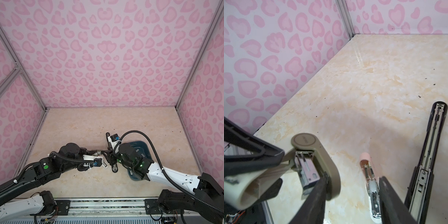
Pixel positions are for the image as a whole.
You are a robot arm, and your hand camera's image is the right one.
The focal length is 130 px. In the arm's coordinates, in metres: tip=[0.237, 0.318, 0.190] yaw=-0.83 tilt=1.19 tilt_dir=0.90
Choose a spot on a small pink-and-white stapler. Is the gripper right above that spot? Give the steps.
Small pink-and-white stapler: at (368, 174)
Where the gripper would land: (388, 206)
Offset right in the picture: about -0.022 m
Offset up in the picture: about 0.044 m
Picture right, in the arm's axes = (cos(yaw), sin(yaw)) = (cos(-0.83), sin(-0.83)) = (0.675, -0.738)
Picture up, in the arm's axes = (-sin(yaw), cos(yaw)) = (0.738, 0.675)
Move = offset right * picture right + offset up * picture up = -0.022 * (0.675, -0.738) + 0.044 * (0.738, 0.675) = (0.018, 0.046) m
New position = tip + move = (0.237, 0.318) + (0.018, 0.046) = (0.255, 0.364) m
Distance to move = sqrt(0.018^2 + 0.046^2) = 0.049 m
Lined up (within 0.02 m)? 0.049 >= 0.02, so no
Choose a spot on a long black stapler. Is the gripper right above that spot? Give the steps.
Long black stapler: at (431, 155)
Where the gripper would land: (388, 206)
Offset right in the picture: about 0.092 m
Offset up in the picture: about 0.065 m
Picture right, in the arm's axes = (cos(yaw), sin(yaw)) = (cos(-0.83), sin(-0.83)) = (0.675, -0.738)
Picture up, in the arm's axes = (-sin(yaw), cos(yaw)) = (0.738, 0.675)
Move = offset right * picture right + offset up * picture up = 0.092 * (0.675, -0.738) + 0.065 * (0.738, 0.675) = (0.110, -0.024) m
New position = tip + move = (0.237, 0.318) + (0.110, -0.024) = (0.347, 0.294) m
Distance to move = sqrt(0.110^2 + (-0.024)^2) = 0.113 m
Lined up (within 0.02 m)? 0.113 >= 0.02, so no
